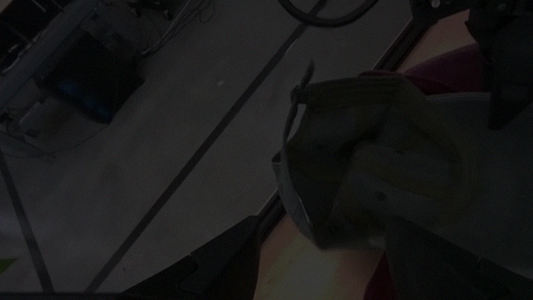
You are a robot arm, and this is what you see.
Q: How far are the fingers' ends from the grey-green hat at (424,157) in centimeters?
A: 25.4 cm
